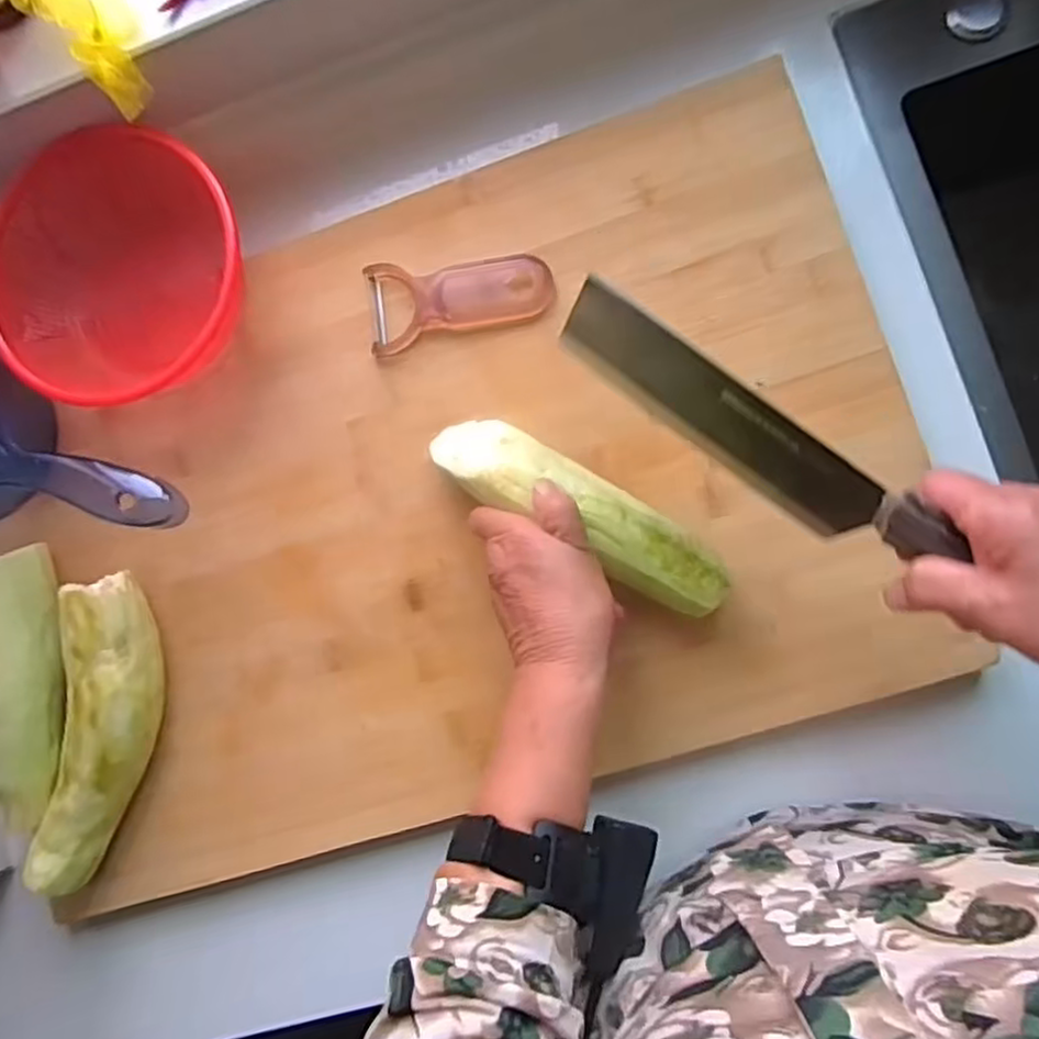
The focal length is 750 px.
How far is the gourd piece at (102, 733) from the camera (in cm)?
48.3
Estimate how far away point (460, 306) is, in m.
0.483
